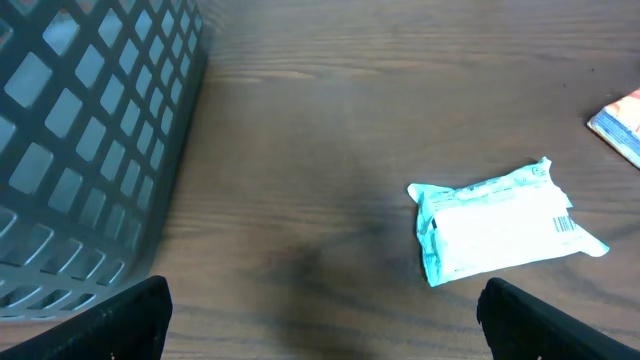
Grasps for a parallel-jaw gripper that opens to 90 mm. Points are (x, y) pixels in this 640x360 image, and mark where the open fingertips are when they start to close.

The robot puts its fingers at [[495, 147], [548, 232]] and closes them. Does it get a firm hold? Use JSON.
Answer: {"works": false, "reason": "finger_hits_object"}

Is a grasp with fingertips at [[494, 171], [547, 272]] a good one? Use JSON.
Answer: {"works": true}

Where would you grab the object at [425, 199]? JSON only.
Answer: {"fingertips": [[475, 179], [536, 276]]}

